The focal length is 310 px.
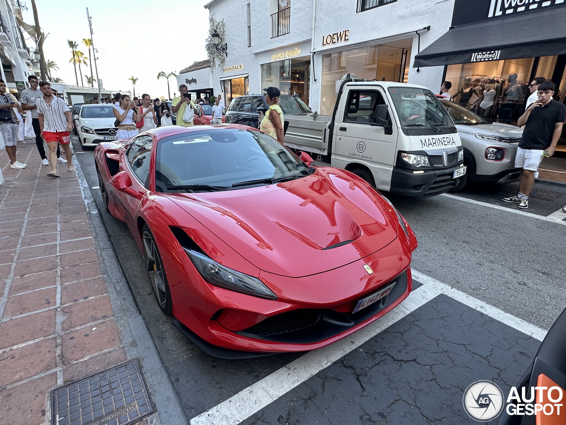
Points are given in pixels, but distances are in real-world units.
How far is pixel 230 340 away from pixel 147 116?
7.11 metres

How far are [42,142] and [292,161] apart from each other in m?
7.60

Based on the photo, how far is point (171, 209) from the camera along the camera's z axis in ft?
7.48

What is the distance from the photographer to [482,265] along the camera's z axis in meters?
3.29

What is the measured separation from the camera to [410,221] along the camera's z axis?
453 cm

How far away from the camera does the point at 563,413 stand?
2.98 feet

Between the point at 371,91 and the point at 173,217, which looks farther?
the point at 371,91

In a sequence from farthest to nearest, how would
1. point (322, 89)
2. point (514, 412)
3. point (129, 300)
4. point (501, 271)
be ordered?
point (322, 89), point (501, 271), point (129, 300), point (514, 412)

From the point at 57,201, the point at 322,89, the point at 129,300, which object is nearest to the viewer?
the point at 129,300

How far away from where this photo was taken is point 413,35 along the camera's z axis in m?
10.2

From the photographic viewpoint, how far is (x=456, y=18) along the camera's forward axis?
910 centimetres

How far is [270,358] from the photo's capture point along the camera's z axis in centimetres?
208

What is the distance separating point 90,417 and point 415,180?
434cm

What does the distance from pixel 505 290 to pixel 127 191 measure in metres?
3.67

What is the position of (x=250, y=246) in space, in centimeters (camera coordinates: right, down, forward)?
(-20, 21, 192)

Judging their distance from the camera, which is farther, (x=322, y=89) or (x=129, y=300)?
(x=322, y=89)

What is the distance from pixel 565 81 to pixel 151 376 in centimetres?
1303

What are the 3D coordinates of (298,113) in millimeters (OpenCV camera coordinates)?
(470, -2936, 9188)

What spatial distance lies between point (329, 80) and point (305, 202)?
13375 millimetres

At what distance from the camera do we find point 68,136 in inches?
265

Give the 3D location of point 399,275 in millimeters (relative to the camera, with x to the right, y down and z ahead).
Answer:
(831, 451, 2201)

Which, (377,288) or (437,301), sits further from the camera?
(437,301)

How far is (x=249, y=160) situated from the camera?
3.03 meters
